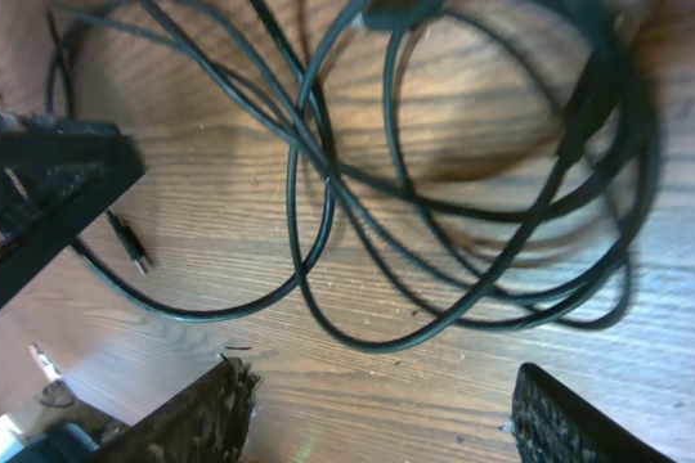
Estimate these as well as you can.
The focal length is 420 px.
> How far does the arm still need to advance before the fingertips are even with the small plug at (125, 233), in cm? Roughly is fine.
22
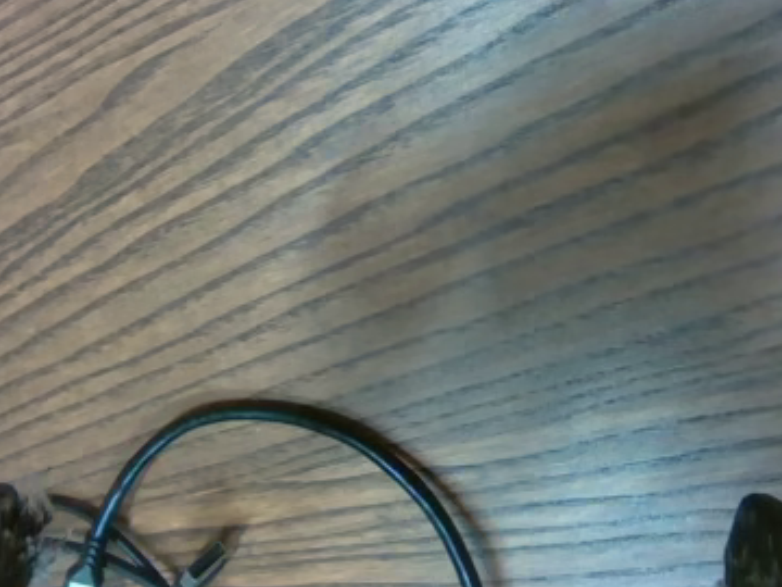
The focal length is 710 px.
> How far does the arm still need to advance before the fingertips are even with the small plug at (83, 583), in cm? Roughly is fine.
8
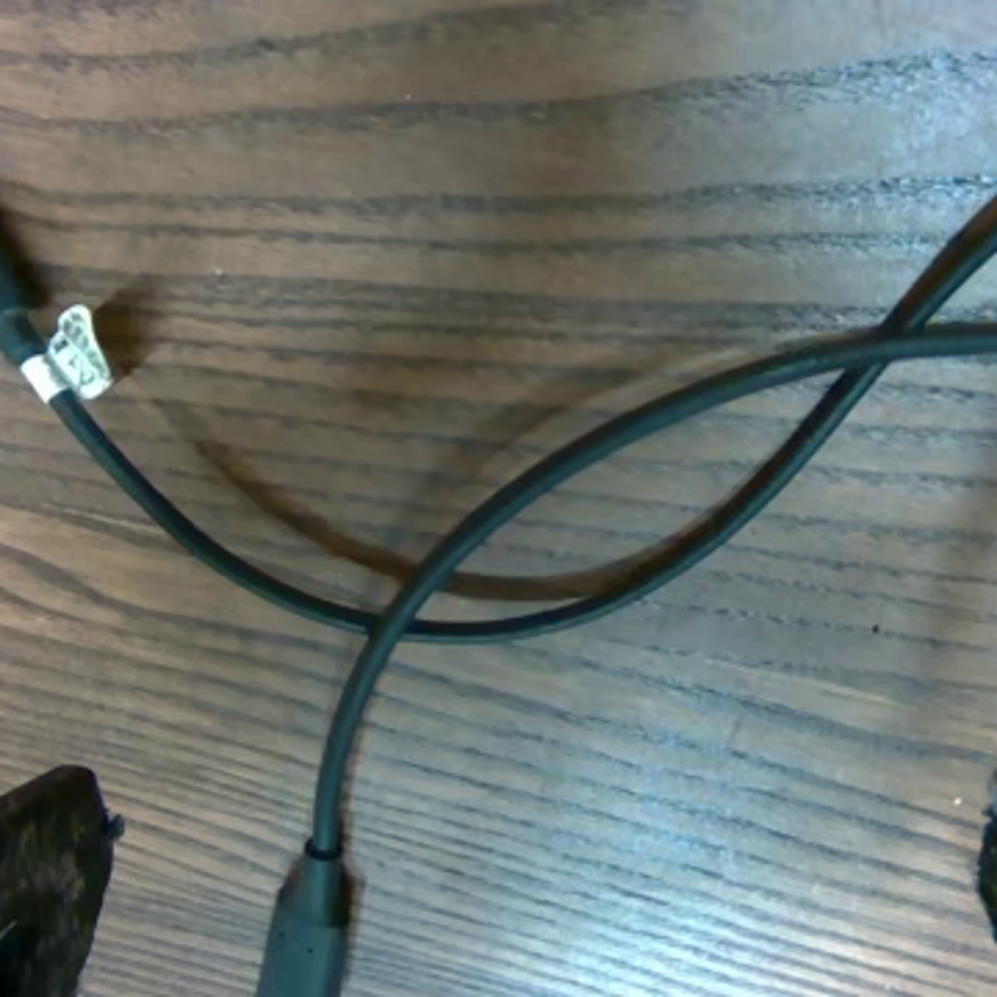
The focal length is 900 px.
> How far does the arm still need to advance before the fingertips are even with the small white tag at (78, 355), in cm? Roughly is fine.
5
